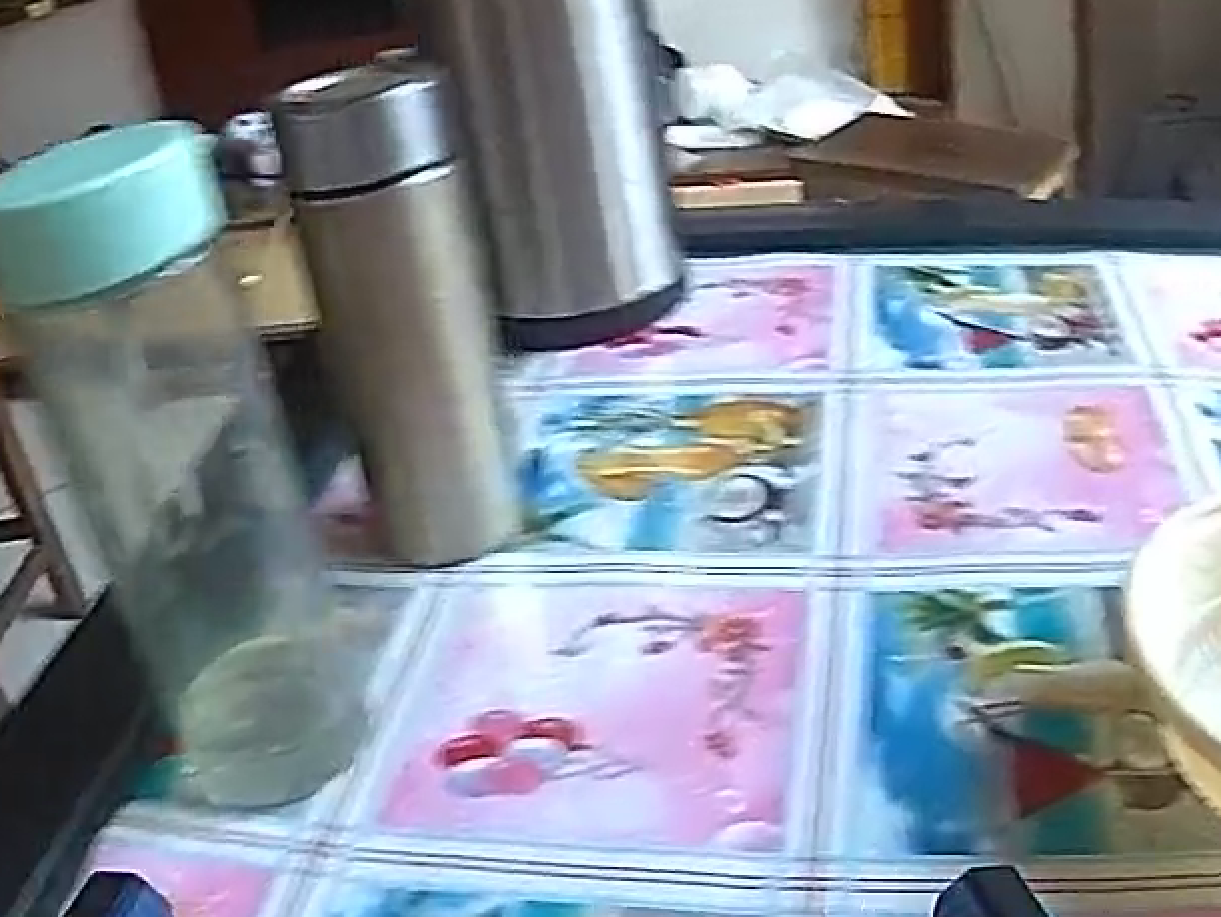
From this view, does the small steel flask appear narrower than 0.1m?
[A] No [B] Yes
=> [B]
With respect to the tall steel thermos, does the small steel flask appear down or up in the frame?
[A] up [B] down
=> [B]
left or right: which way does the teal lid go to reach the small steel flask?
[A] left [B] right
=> [B]
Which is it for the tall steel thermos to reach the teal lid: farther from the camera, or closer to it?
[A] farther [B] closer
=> [B]
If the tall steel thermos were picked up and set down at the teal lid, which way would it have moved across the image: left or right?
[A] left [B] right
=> [A]
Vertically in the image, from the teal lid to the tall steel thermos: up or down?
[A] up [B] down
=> [A]
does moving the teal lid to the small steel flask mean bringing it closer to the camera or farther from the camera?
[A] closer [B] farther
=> [B]
